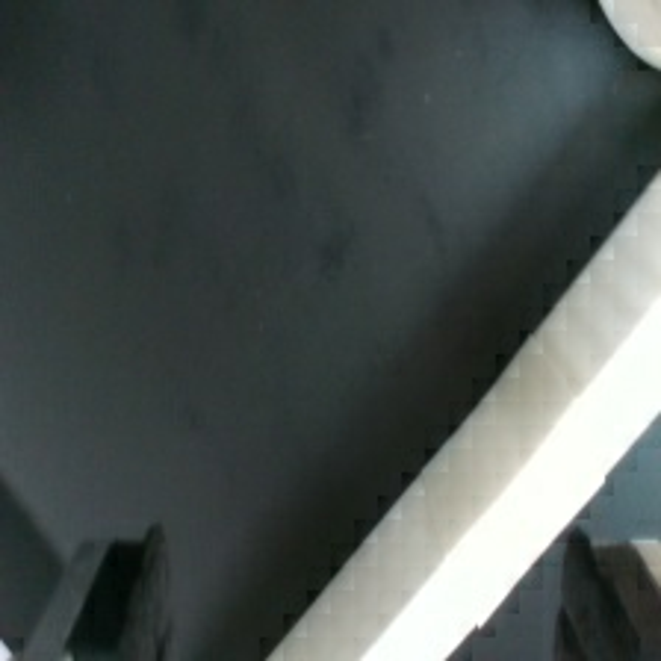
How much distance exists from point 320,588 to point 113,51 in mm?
133

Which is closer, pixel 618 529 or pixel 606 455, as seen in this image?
pixel 606 455

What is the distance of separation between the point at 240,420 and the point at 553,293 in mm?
118

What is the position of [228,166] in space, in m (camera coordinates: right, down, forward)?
(-0.035, -0.029, 0.152)

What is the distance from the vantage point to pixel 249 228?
0.157 metres

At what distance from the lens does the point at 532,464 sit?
151mm

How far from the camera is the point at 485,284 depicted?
0.168 metres

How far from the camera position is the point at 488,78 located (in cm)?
15.3

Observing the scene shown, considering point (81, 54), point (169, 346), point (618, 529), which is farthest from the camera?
point (618, 529)

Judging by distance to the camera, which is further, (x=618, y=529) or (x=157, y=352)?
(x=618, y=529)

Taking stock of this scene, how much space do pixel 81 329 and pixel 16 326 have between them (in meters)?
0.021

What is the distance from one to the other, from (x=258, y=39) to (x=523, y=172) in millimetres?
92

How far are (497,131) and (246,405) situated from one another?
0.103m

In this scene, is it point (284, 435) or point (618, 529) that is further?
point (618, 529)

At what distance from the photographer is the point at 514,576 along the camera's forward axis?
16.0 cm

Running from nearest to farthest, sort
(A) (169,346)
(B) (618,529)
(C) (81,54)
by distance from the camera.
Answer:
1. (C) (81,54)
2. (A) (169,346)
3. (B) (618,529)

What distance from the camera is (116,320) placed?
161mm

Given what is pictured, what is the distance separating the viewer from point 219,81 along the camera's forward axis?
146mm

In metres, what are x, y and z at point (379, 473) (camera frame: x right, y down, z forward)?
(0.017, 0.033, 0.182)

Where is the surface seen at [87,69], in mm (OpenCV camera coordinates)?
(-76, -44, 143)

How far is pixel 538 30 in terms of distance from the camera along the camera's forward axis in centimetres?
15.1

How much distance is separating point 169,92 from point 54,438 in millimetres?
83

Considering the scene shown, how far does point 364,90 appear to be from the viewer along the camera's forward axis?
0.492 ft
